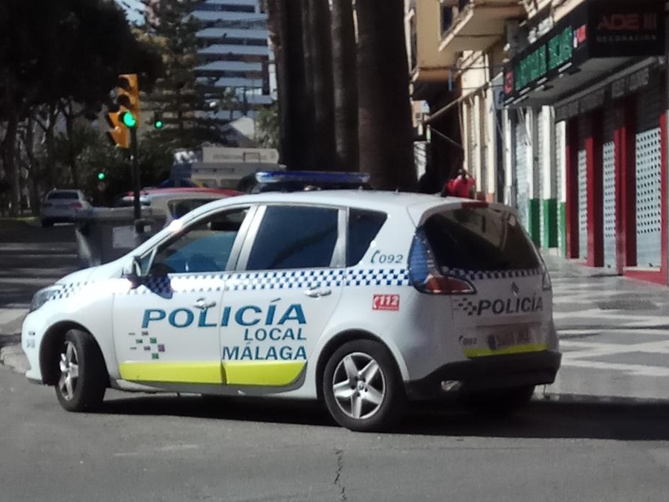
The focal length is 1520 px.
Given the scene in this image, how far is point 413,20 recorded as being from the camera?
1686 inches

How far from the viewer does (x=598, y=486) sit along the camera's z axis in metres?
7.61

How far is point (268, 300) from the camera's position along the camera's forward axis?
9671 millimetres

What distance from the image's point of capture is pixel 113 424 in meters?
10.1

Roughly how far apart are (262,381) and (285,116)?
15736mm

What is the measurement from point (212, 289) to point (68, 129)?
63023 millimetres

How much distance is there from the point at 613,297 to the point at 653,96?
3.73 m

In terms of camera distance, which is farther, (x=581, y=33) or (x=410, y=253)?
(x=581, y=33)

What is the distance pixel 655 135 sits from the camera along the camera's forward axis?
21076mm

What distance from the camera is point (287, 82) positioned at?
24.7 meters

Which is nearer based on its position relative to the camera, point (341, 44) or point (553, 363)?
point (553, 363)

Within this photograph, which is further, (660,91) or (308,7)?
(308,7)

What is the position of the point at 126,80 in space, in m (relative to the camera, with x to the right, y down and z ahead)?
(-2.70, -2.21, 19.68)

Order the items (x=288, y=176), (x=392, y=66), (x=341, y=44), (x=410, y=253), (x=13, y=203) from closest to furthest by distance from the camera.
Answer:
(x=410, y=253) < (x=288, y=176) < (x=392, y=66) < (x=341, y=44) < (x=13, y=203)

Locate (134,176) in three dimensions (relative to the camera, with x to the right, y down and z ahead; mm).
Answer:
(-2470, -916, 18680)

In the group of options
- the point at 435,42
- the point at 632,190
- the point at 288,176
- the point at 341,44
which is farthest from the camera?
the point at 435,42

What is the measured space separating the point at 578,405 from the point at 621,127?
13.0 m

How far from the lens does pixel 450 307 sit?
9104mm

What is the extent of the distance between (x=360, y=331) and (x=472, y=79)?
29.2 metres

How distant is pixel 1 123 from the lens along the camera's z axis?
67644 mm

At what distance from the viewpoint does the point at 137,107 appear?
19524 mm

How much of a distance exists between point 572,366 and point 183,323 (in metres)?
3.79

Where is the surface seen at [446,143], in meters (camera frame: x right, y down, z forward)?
(3.33, -3.18, 45.07)
